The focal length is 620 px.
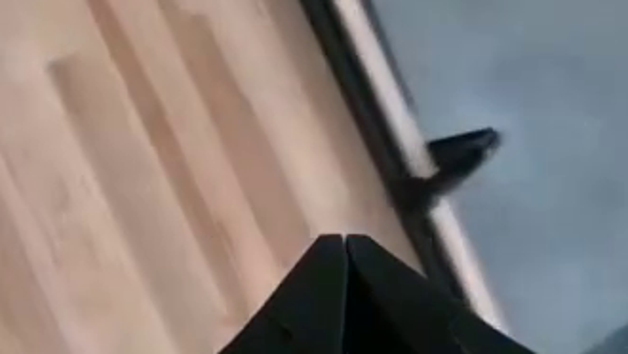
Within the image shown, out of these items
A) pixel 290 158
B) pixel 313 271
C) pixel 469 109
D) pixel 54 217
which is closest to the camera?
pixel 313 271

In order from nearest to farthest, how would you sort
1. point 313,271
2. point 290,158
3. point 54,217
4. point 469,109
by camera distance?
point 313,271, point 54,217, point 290,158, point 469,109

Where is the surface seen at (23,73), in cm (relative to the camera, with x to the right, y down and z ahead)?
(-19.5, -7.0, 40.3)

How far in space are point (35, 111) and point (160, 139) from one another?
0.278 ft

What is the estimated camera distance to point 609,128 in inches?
61.76

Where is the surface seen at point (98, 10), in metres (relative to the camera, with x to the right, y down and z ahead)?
(-0.151, -0.116, 0.420)

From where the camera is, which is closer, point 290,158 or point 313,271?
point 313,271

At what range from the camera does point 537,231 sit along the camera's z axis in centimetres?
148.2

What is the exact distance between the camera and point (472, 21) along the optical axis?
148.4 centimetres

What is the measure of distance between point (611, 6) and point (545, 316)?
0.814m

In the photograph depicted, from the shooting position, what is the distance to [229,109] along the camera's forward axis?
0.442m

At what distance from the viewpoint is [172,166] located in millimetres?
427

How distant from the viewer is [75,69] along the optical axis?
0.413m

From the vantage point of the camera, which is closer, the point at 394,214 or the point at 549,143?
the point at 394,214

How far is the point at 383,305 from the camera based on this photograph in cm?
7.9

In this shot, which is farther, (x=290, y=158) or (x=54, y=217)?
(x=290, y=158)

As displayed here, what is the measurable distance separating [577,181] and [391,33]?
1.924ft

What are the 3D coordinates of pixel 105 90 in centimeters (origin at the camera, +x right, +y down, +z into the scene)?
(-14.4, -6.0, 41.8)

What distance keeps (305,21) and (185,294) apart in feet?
0.715

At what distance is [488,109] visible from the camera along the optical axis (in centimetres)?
147.4

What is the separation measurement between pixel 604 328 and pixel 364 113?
1.301 m

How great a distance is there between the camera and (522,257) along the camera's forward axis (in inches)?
57.64

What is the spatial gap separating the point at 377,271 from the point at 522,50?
1546mm
